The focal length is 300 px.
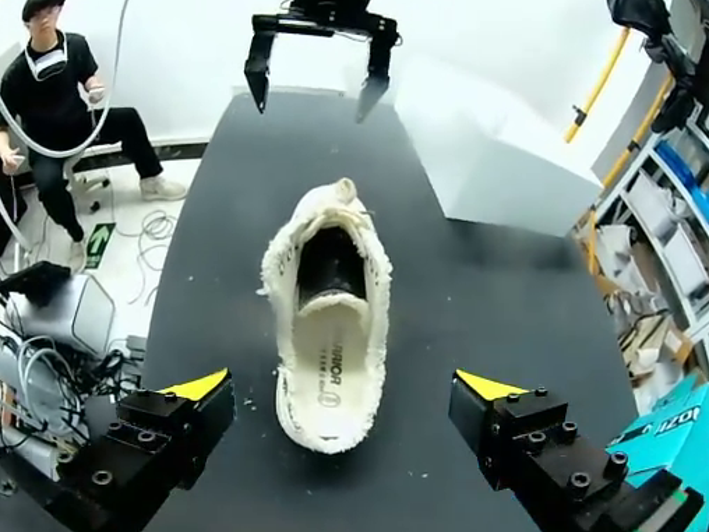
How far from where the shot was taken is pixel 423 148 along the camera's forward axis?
18.75 inches

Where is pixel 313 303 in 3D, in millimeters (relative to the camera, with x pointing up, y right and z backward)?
(-26, -29, -202)

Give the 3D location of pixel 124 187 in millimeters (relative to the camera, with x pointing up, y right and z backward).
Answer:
(462, -1306, -1267)

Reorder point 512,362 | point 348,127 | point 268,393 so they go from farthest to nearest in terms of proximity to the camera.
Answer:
point 348,127
point 512,362
point 268,393

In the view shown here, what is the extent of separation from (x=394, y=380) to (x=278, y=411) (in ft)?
0.353

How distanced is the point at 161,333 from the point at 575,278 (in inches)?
23.64

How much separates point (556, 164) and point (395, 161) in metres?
0.262

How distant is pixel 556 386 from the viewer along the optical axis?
280 mm

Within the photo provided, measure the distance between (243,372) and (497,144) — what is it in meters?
0.369

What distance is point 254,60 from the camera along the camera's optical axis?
0.199m

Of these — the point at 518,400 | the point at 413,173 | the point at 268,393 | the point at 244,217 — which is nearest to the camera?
the point at 518,400

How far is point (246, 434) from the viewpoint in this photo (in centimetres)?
19.8

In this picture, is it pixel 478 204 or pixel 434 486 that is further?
pixel 478 204

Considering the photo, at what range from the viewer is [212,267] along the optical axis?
0.284 metres

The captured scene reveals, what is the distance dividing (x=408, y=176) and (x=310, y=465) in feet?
1.357

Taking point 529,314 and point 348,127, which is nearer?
point 529,314

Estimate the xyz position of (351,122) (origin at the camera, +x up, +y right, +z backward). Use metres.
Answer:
(0.281, -0.005, -0.529)

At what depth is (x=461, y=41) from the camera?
109.9 cm

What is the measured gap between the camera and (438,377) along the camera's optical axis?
26.4cm

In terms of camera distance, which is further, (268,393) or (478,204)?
(478,204)

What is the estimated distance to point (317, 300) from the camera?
0.202 metres

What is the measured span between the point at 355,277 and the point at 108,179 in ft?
6.106

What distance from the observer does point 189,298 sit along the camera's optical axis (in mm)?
257
